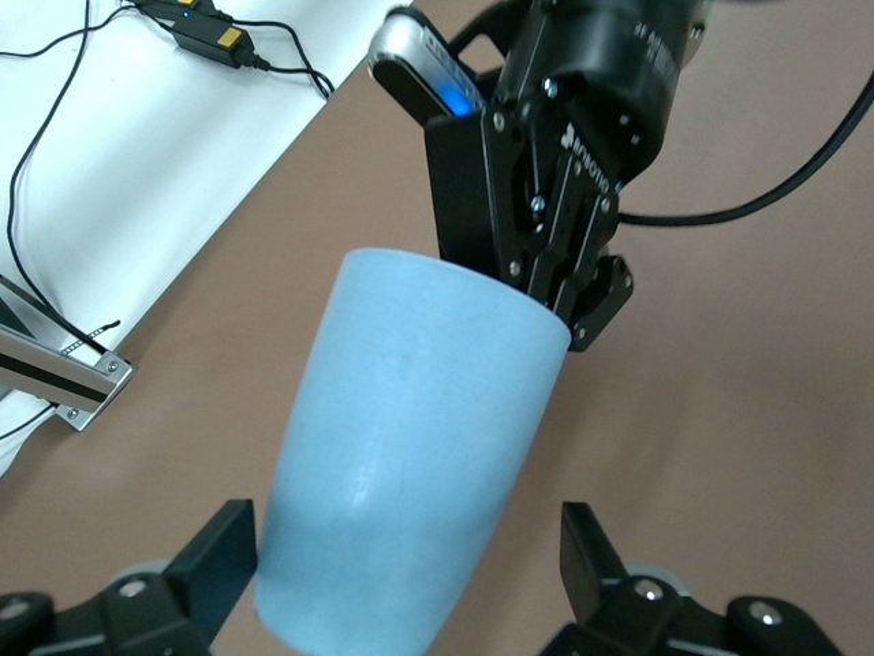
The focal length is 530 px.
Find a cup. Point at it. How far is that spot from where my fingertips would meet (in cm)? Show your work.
Where the fingertips would meet: at (408, 534), depth ≈ 16.4 cm
Cup: at (411, 451), depth ≈ 13.8 cm
Forward = object depth - fingertip depth = 13.8 - 16.4 = -2.6 cm
Right of the fingertips ≈ 0.3 cm
Down from the fingertips ≈ -3.2 cm
Straight-line distance = √(forward² + right² + down²) = √((-2.6)² + 0.3² + (-3.2)²) = 4.1 cm
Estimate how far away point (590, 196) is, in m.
0.220
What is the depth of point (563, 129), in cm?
21.1
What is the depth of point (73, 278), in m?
0.609
